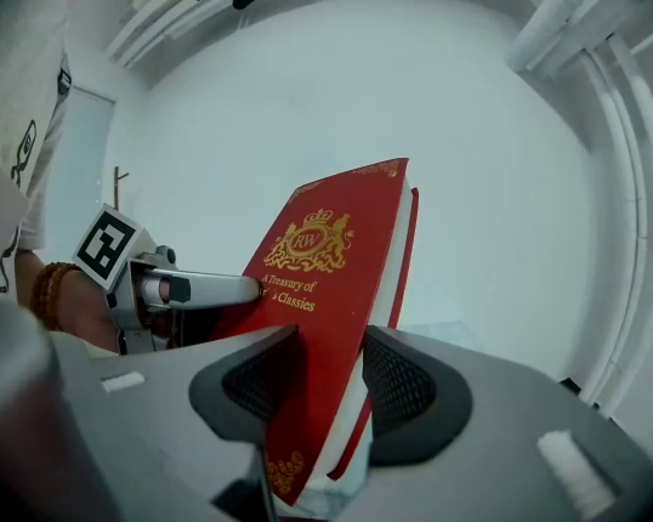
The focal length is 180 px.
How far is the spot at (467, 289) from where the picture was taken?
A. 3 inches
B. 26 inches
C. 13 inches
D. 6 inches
B
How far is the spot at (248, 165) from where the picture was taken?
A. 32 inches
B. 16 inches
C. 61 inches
A
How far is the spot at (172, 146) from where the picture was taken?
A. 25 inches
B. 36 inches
B
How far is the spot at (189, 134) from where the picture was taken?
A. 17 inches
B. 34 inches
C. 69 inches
B
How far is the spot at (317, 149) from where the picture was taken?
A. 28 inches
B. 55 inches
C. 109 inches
A
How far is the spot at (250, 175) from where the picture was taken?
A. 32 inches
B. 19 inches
A
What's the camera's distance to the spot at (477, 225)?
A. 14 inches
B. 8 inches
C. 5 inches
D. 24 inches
D
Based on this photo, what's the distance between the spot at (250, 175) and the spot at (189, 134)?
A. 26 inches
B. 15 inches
A
